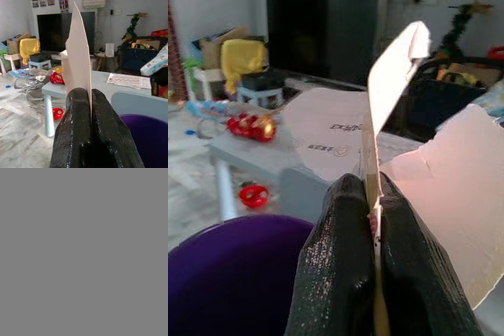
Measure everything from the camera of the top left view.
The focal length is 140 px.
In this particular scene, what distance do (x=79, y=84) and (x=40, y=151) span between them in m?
1.11

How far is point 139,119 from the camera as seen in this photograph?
0.51m

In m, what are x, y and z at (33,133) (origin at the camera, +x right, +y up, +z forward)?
(-0.441, -0.425, 1.204)

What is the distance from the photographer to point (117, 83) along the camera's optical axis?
1050 millimetres

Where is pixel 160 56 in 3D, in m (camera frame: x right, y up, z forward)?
(0.669, 0.244, 1.280)

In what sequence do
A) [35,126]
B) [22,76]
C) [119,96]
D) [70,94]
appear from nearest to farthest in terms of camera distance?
[70,94] → [119,96] → [35,126] → [22,76]

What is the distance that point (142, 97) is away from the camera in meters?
0.55

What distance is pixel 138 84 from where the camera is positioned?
3.395 feet

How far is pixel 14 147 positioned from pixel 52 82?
0.58m

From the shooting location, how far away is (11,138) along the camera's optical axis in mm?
1137

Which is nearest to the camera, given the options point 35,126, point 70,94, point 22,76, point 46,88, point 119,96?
point 70,94

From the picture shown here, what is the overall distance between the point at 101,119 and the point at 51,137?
1221 mm

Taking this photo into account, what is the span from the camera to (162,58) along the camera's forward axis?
49.64 inches

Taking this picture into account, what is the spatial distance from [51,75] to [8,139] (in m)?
0.65

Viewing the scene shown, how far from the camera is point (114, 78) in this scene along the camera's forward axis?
1.13m

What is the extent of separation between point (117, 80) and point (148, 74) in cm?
44.3

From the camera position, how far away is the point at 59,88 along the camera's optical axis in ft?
3.20

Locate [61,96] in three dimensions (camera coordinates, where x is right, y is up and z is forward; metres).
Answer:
(-0.153, -0.080, 0.937)

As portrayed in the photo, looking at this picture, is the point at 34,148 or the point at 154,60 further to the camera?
the point at 154,60

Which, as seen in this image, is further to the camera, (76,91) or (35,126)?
(35,126)

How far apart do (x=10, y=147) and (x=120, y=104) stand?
947mm

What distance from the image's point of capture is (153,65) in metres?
1.31
